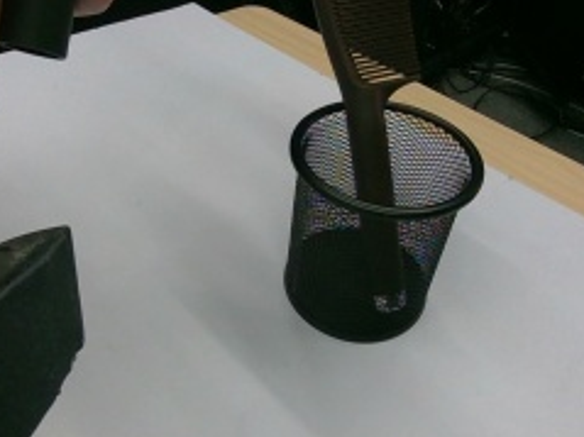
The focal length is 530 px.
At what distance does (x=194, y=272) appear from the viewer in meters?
0.313

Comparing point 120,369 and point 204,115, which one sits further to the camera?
point 204,115

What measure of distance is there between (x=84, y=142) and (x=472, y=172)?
0.286 meters

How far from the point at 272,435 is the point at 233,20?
49.2 cm

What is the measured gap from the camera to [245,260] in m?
0.323

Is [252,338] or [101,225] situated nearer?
[252,338]

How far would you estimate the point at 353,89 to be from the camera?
0.238 meters

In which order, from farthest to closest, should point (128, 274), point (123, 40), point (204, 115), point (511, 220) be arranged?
point (123, 40)
point (204, 115)
point (511, 220)
point (128, 274)

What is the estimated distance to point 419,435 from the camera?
250 mm

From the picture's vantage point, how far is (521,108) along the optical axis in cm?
172.8

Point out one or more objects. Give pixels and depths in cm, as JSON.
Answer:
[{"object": "comb", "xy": [365, 18], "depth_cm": 23.6}, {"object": "cup", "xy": [384, 238], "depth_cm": 23.2}]

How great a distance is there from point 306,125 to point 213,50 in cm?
29.7

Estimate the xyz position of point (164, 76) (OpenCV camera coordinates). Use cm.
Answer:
(-11.4, -12.7, 47.4)

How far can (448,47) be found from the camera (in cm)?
178.7

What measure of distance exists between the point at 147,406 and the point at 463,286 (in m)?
0.191

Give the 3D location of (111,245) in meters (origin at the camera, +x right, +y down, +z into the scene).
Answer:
(-0.110, 0.016, 0.323)

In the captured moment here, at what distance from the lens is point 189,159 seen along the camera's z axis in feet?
1.280

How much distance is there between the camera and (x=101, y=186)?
1.187 feet
